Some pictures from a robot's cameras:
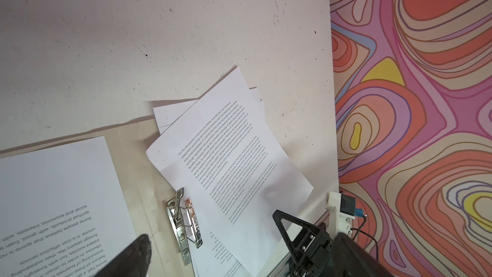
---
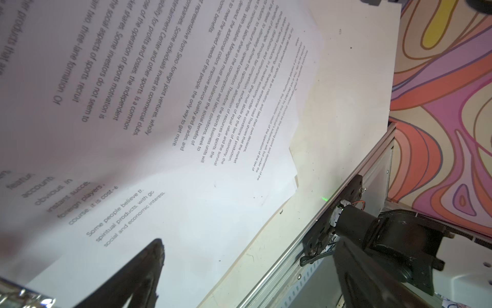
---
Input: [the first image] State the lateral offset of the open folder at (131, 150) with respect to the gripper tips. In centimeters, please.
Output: 12.7 left
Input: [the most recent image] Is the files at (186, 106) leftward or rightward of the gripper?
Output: left
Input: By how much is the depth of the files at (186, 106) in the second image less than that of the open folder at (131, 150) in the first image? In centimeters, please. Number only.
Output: 8.8
